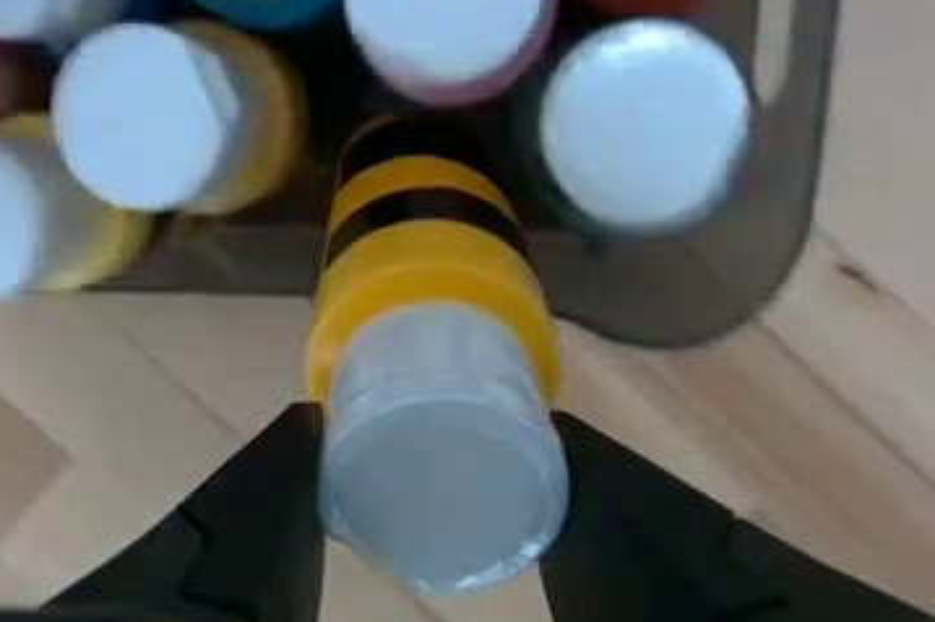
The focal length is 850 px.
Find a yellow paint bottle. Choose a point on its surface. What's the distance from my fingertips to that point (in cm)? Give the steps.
Where the fingertips would meet: at (434, 441), depth: about 10.9 cm
Yellow paint bottle: at (431, 355), depth: about 9.0 cm
Forward = object depth - fingertip depth = 9.0 - 10.9 = -1.9 cm
Right of the fingertips: about -0.2 cm
Down from the fingertips: about -1.2 cm
Distance = sqrt(forward^2 + right^2 + down^2) = sqrt((-1.9)^2 + (-0.2)^2 + (-1.2)^2) = 2.3 cm
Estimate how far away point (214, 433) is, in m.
0.25
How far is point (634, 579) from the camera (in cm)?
7.4
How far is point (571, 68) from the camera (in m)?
0.12
